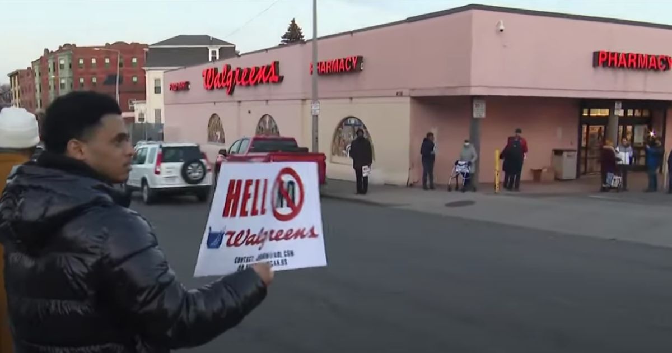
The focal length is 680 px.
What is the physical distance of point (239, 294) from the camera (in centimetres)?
221

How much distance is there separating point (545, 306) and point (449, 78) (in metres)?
13.6

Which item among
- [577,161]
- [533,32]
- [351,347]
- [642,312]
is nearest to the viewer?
[351,347]

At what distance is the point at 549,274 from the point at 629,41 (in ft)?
54.6

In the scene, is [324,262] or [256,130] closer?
[324,262]

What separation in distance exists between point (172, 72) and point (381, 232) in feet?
113

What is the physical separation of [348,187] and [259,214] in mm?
19795

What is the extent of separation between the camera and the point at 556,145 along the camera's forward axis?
2473cm

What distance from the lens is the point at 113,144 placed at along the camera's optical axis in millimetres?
2205

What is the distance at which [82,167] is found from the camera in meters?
2.10

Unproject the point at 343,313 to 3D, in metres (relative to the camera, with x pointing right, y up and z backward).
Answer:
(0.08, -1.43, -7.07)

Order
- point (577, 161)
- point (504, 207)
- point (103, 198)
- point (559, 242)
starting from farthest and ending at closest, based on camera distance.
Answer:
point (577, 161)
point (504, 207)
point (559, 242)
point (103, 198)

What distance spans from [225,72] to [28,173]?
3359 cm

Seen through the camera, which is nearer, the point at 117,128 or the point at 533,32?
the point at 117,128

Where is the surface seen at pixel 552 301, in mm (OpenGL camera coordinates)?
(2454, -1413, -7695)

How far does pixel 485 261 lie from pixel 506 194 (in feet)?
32.3

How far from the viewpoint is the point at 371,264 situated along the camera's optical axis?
9.72 metres

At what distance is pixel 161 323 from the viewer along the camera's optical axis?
2.01m

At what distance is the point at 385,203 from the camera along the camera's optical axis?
18.2m

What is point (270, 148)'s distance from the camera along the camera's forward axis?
68.2ft

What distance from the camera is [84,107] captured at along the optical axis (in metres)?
2.16

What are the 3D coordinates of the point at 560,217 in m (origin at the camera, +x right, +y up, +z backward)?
(5.07, -0.92, -15.30)

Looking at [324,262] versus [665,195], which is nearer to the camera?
[324,262]
